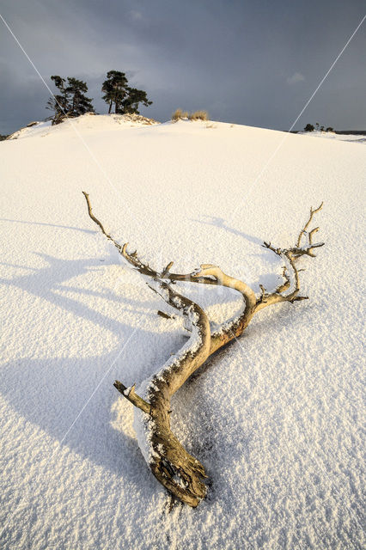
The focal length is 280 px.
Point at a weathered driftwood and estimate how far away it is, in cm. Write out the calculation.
Pixel: (196, 354)
Opposite edges: (152, 470), (312, 210)
Size in the image = √((312 - 152)² + (470 - 210)²) = 305 px
Real size ≈ 150.0 cm
Distance from the camera = focal length × real size / size in the image = 280 × 150.0 / 305 = 137.7 cm
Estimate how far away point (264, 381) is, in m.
1.487
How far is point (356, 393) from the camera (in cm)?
139.0
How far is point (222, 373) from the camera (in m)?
1.556
